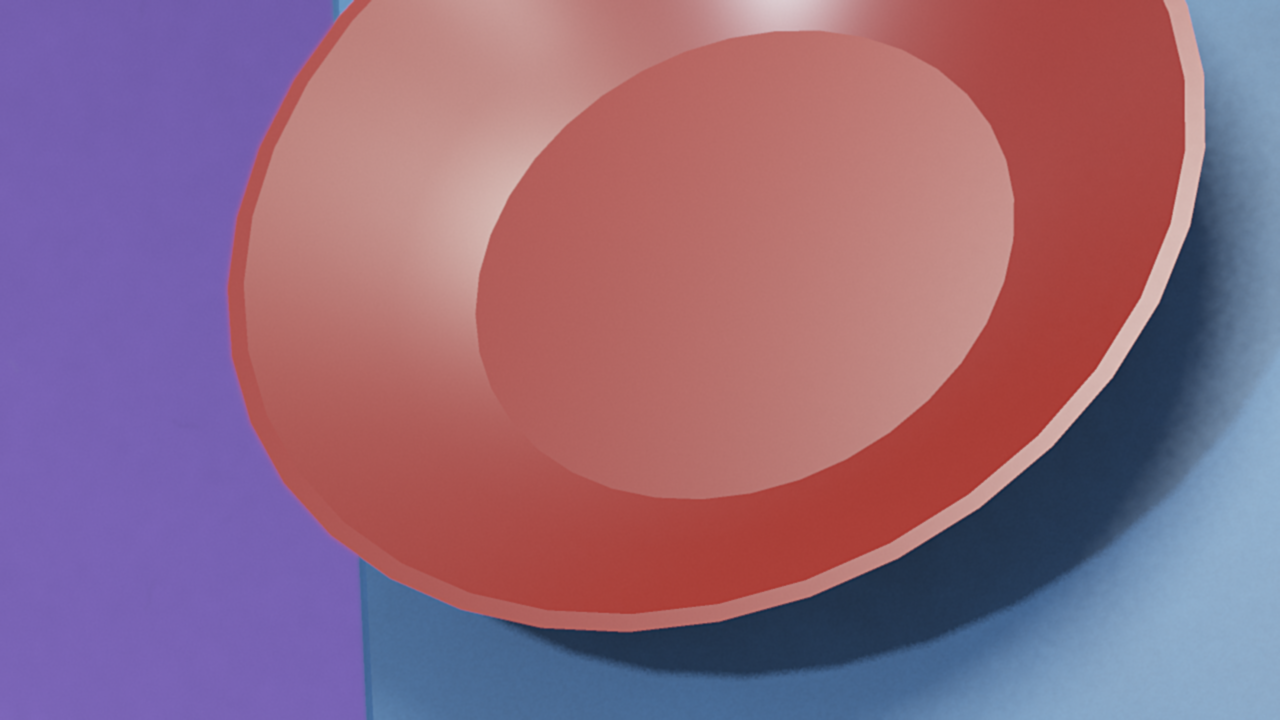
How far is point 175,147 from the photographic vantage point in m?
1.886

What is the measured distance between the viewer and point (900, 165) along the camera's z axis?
0.717 m

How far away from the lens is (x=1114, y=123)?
69.3 cm

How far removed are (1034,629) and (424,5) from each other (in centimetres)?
16.1

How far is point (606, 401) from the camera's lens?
710mm

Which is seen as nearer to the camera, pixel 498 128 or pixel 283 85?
pixel 498 128

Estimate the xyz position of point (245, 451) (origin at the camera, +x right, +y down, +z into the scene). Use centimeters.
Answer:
(-16.0, 3.7, 178.2)

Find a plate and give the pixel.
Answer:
[697,282]

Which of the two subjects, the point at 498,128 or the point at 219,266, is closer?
the point at 498,128

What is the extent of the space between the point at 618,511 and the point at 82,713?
3.512 ft

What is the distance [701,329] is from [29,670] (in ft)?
3.552

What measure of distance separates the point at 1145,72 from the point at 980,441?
0.222ft

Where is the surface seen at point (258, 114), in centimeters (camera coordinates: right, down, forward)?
(-16.3, -10.5, 188.1)

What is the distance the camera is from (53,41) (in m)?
1.944

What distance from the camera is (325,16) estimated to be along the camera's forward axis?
1900 mm

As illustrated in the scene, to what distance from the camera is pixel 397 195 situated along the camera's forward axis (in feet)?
2.419

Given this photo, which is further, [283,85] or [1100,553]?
[283,85]

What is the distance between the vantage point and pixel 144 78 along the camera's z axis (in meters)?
1.914
